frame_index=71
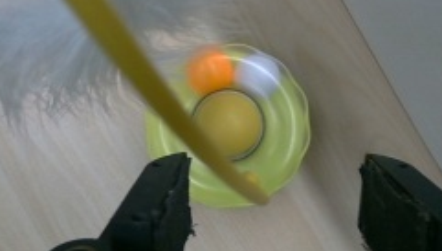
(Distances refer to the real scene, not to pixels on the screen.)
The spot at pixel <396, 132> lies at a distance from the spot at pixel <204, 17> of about six inches.
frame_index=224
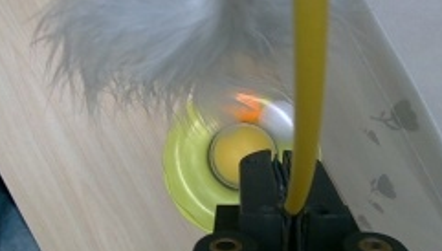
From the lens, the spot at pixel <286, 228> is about three inches away.
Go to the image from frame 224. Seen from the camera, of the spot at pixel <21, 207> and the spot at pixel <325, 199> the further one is the spot at pixel <21, 207>.
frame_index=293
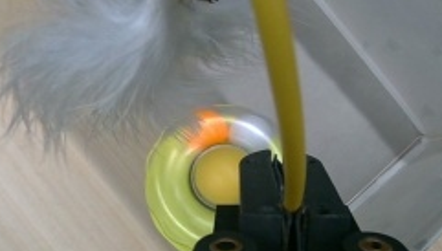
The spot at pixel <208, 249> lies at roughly three inches from the camera.
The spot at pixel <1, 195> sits eighteen inches from the camera.
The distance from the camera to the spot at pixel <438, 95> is eighteen inches.
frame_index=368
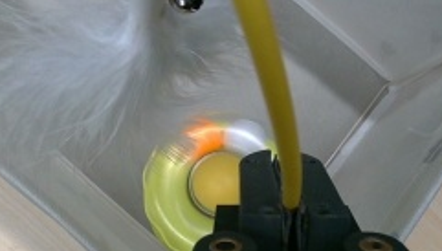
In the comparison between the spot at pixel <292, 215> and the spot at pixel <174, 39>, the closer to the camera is the spot at pixel <292, 215>.
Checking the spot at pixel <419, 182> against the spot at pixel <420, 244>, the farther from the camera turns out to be the spot at pixel <420, 244>.
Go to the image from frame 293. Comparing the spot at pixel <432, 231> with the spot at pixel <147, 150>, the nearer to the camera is the spot at pixel <432, 231>.
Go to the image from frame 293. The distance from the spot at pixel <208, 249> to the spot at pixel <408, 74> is nineteen inches.
